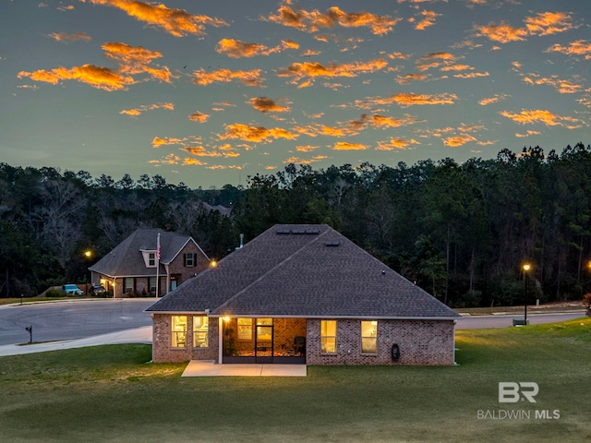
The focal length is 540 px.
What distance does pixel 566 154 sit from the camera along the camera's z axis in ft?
243

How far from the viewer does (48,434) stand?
15.1 meters

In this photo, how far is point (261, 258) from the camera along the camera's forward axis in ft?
96.7

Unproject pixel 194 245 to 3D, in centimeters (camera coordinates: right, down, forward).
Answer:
(-1129, 263, 5984)

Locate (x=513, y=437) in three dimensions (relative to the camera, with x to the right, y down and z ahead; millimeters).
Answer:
(5619, 5572, 13789)

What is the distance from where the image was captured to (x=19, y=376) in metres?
23.5

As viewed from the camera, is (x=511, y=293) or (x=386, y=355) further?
(x=511, y=293)

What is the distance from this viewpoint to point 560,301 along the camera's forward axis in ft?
199

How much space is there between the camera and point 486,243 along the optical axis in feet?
209

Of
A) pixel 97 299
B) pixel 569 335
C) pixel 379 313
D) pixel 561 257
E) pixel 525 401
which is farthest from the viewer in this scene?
pixel 561 257

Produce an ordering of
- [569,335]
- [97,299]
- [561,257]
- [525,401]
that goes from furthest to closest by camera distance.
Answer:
[561,257], [97,299], [569,335], [525,401]

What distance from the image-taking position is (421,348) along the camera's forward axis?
23.8 meters

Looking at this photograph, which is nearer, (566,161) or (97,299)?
(97,299)

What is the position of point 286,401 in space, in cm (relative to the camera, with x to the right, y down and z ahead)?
(-30, 614, 1831)

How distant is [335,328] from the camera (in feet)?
79.0

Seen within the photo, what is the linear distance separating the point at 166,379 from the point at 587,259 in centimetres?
5889

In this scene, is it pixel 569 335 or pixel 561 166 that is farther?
pixel 561 166

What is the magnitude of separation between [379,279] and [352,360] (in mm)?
4297

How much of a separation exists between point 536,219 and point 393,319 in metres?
44.8

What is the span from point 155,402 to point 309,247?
42.8 ft

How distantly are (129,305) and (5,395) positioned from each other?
97.3 feet

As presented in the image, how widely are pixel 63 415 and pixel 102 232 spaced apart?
61.6 meters

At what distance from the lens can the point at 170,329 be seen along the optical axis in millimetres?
25234
